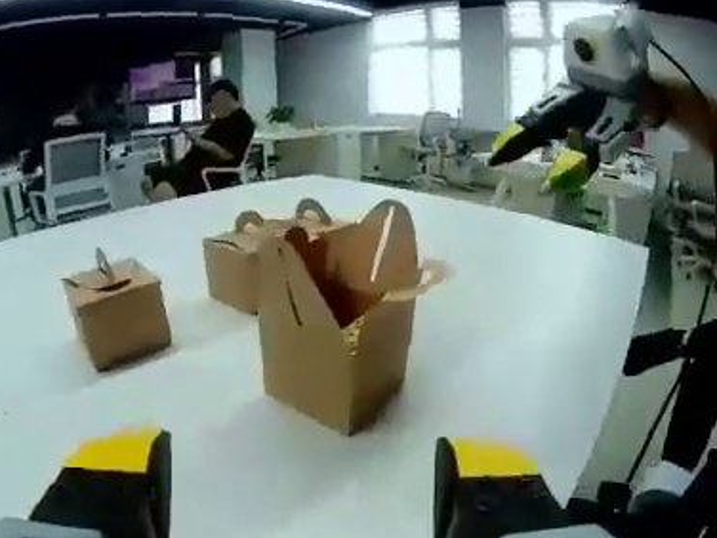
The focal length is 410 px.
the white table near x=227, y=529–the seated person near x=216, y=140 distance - 264.3 centimeters
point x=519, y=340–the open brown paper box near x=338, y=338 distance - 26.8 centimeters
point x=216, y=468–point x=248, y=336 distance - 19.7 centimeters
